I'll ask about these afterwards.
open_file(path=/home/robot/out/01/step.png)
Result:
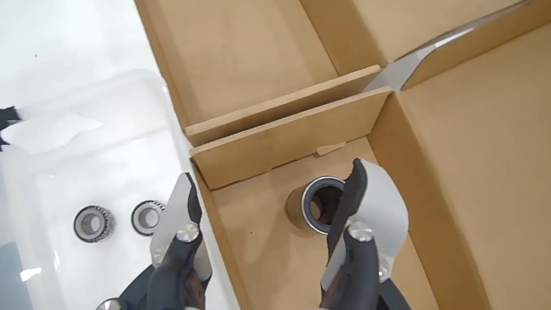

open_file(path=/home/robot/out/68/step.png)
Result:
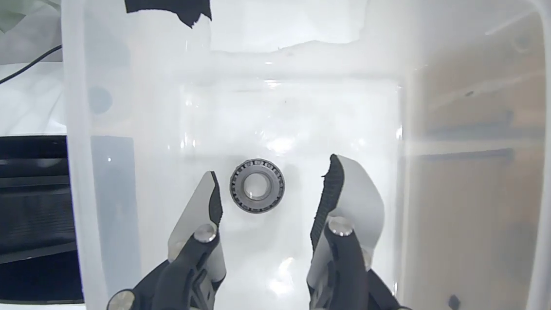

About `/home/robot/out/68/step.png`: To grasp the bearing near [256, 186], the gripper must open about 1.5 in.
